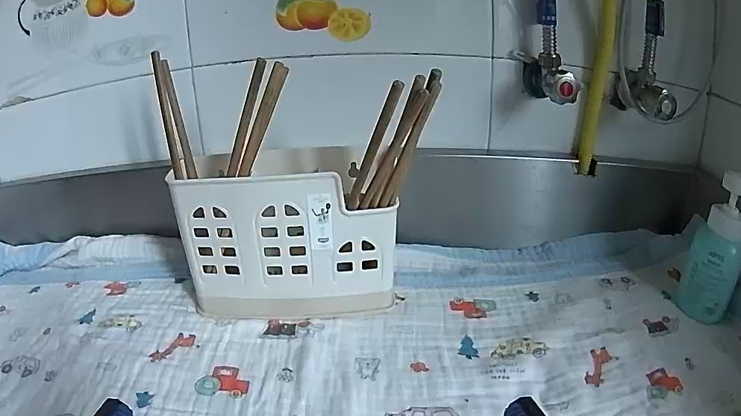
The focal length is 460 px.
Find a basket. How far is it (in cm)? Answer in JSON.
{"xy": [272, 243], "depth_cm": 38.6}
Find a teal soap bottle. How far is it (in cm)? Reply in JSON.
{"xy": [704, 287], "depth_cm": 35.1}
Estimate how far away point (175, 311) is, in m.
0.45
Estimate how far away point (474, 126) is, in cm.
47.4
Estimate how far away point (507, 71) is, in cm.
43.6
